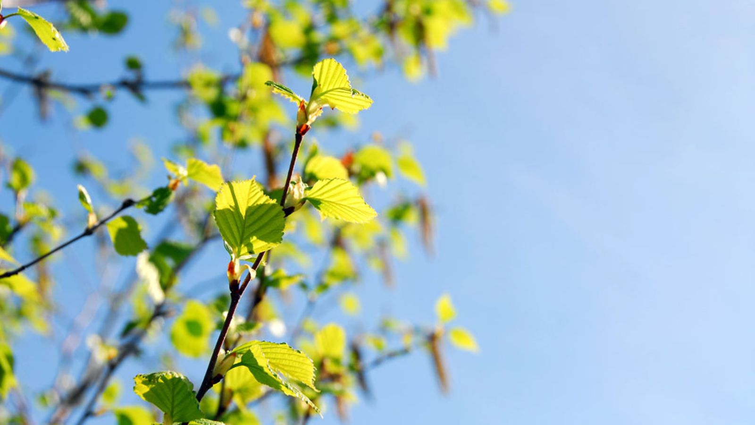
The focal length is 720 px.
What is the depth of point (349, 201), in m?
0.29
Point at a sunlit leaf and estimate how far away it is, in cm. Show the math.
Location: (247, 218)
Endpoints: (225, 183), (269, 249)
Size in pixels = √((269 - 225)² + (249 - 183)²) = 79 px
Actual size ≈ 2.9 cm
Distance = focal length × actual size / size in pixels = 720 × 2.9 / 79 = 26.4 cm
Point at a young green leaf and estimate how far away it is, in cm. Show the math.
Location: (278, 368)
Endpoints: (239, 345), (316, 389)
Size in pixels = √((316 - 239)² + (389 - 345)²) = 89 px
Actual size ≈ 3.5 cm
Distance = focal length × actual size / size in pixels = 720 × 3.5 / 89 = 28.3 cm
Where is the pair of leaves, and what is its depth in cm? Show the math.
Location: (325, 93)
Endpoints: (274, 92), (368, 96)
Size in pixels = √((368 - 274)² + (96 - 92)²) = 94 px
Actual size ≈ 3.7 cm
Distance = focal length × actual size / size in pixels = 720 × 3.7 / 94 = 28.3 cm
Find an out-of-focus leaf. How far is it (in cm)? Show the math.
Location: (45, 30)
Endpoints: (19, 7), (67, 51)
Size in pixels = √((67 - 19)² + (51 - 7)²) = 65 px
Actual size ≈ 2.8 cm
Distance = focal length × actual size / size in pixels = 720 × 2.8 / 65 = 31.0 cm
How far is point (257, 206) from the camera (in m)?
0.27
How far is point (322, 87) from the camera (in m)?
0.28
